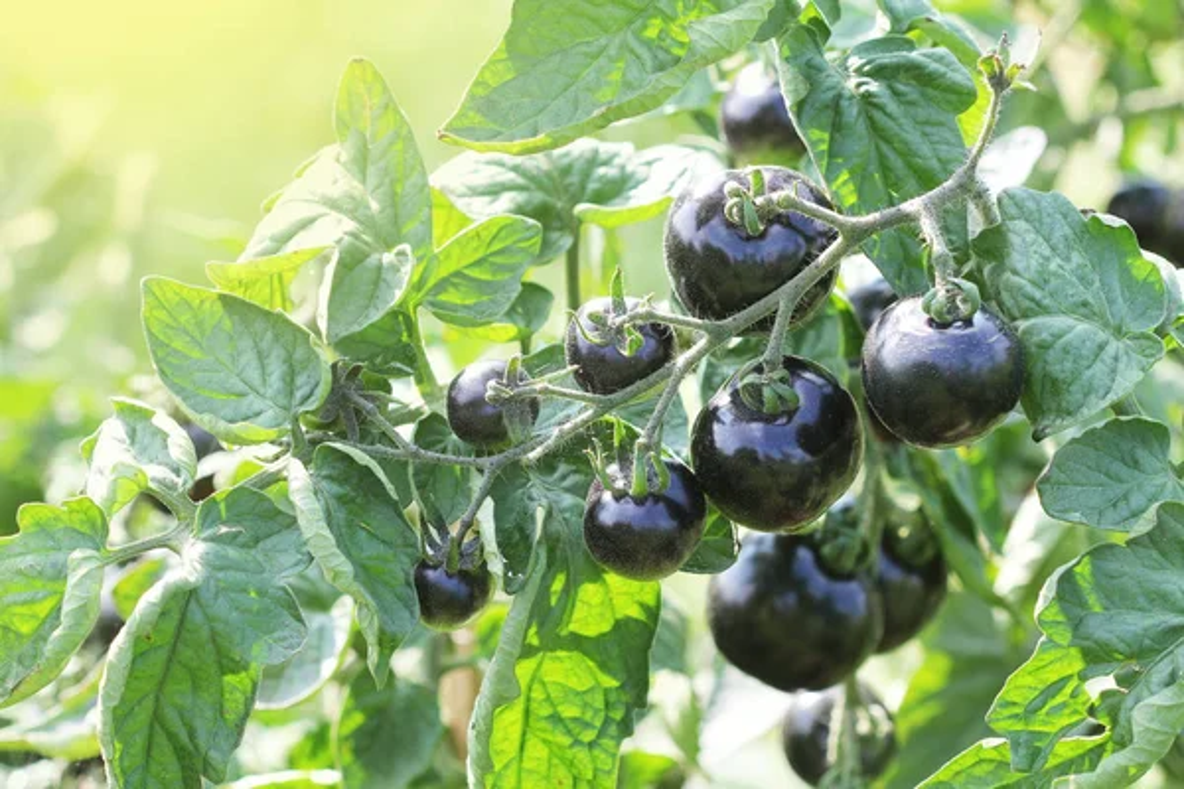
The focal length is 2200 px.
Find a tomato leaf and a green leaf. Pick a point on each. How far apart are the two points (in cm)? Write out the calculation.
Tomato leaf: pixel (358, 206), depth ≈ 55.8 cm
Green leaf: pixel (571, 186), depth ≈ 61.8 cm
Difference in the image plane ≈ 5.5 cm
Depth difference = 61.8 − 55.8 = 6.0 cm
Distance = √(difference in the image plane² + depth difference²) = √(5.5² + 6.0²) = 8.1 cm
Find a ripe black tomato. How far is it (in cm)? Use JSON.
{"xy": [792, 614], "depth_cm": 63.7}
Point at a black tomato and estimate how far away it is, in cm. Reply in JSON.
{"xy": [778, 450], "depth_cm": 50.9}
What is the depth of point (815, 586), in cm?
64.2
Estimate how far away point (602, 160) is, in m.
0.617
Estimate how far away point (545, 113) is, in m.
0.505
